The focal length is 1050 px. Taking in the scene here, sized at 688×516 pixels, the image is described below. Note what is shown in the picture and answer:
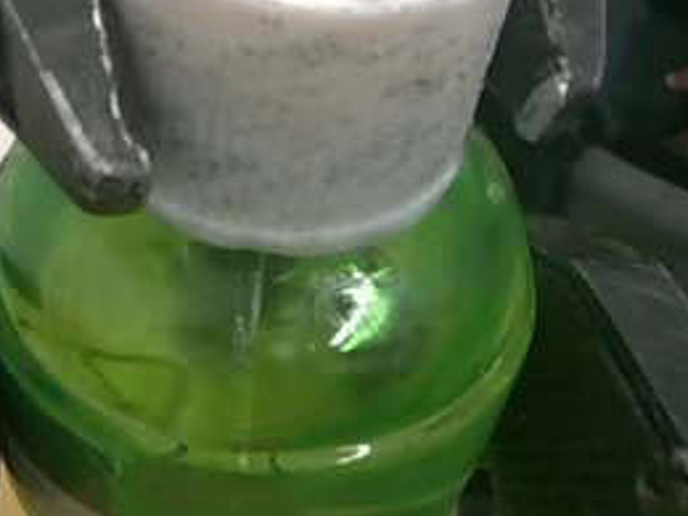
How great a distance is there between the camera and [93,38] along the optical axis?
2.38 inches

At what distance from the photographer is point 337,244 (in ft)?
0.210

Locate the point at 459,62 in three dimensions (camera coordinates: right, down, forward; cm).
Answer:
(0.7, -1.1, 6.2)

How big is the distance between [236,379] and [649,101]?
0.954 m

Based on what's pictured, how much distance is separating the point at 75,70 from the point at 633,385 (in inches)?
1.57

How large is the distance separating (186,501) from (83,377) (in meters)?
0.010

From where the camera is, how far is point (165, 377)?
6.5cm

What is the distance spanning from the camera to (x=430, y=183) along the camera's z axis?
65 mm

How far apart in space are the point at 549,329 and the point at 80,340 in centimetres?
3.3

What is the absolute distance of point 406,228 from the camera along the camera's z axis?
0.211ft

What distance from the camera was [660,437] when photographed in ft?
0.224

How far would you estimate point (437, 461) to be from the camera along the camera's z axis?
0.073 m

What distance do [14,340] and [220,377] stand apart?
0.014 meters

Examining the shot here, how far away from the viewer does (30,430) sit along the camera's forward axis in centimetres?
7.0

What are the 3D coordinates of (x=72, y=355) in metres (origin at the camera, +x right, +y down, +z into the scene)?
(-0.017, 0.006, 0.066)

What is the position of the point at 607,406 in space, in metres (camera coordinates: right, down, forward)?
(0.016, 0.009, 0.072)

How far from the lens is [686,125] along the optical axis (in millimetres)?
974
